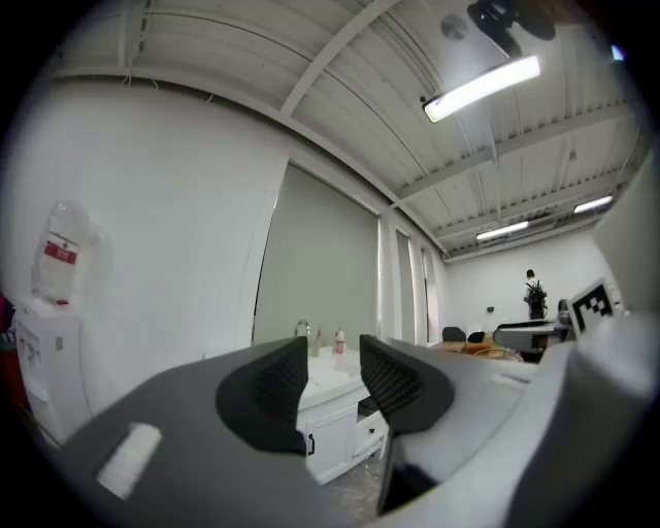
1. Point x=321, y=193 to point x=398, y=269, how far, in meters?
1.42m
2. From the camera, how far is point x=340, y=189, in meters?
1.85m
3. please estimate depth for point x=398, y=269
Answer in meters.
2.05m
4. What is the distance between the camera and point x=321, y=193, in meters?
1.66m
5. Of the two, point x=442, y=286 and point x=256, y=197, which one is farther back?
point x=442, y=286
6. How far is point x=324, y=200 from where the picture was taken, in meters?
1.67m
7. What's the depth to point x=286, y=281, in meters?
1.18m
